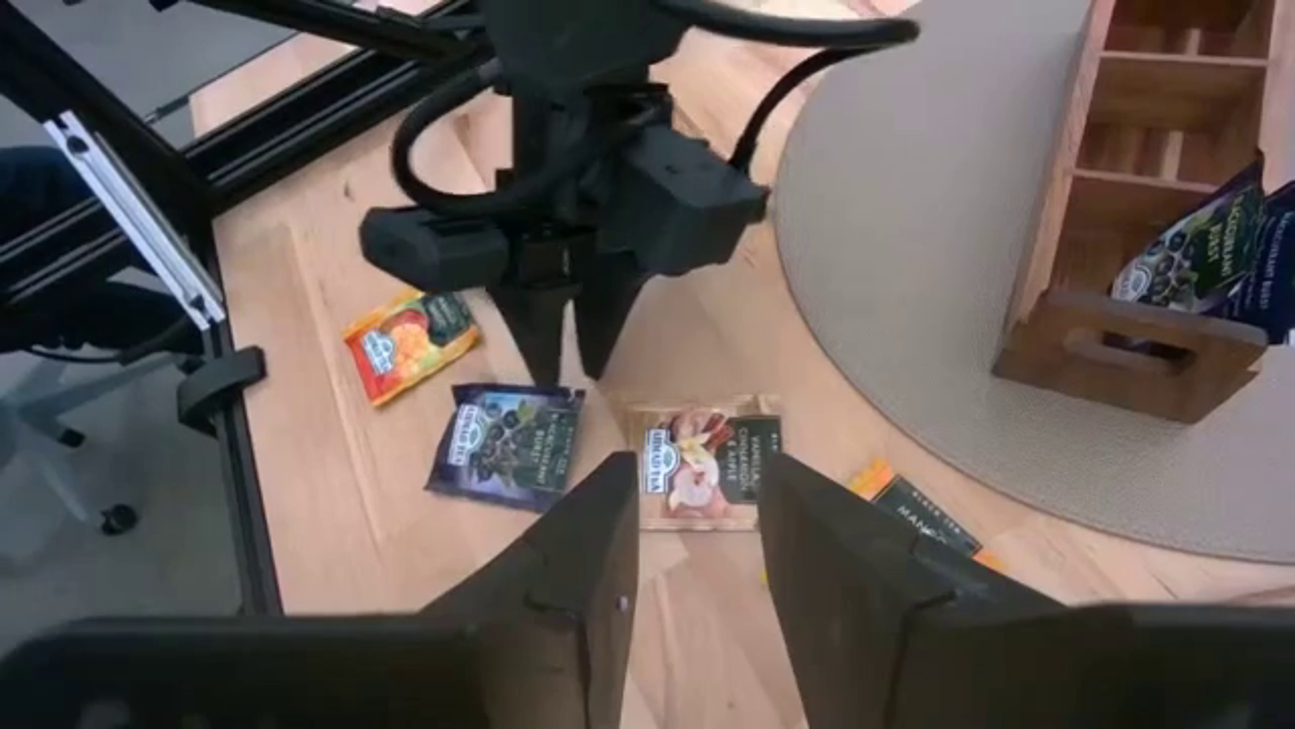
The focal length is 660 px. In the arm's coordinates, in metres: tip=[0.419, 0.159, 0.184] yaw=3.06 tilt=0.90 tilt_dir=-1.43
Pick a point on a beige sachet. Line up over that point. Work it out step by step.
Beige sachet: pixel (705, 464)
Going straight down, the gripper lands at: (790, 632)
Gap right in the image ≈ -0.031 m
Gap up in the image ≈ 0.076 m
Image right, in the arm's axes = (cos(yaw), sin(yaw)) = (cos(3.06), sin(3.06)) = (-0.997, 0.082)
Image up, in the arm's axes = (-sin(yaw), cos(yaw)) = (-0.082, -0.997)
Move = gap right * image right + gap up * image up = -0.031 * (-0.997, 0.082) + 0.076 * (-0.082, -0.997) = (0.025, -0.078) m
Goal = tip + move = (0.419, 0.159) + (0.025, -0.078) = (0.444, 0.081) m
Distance to move = sqrt(0.025^2 + (-0.078)^2) = 0.082 m
Lined up to begin with (within 0.02 m)? 0.082 >= 0.02, so no
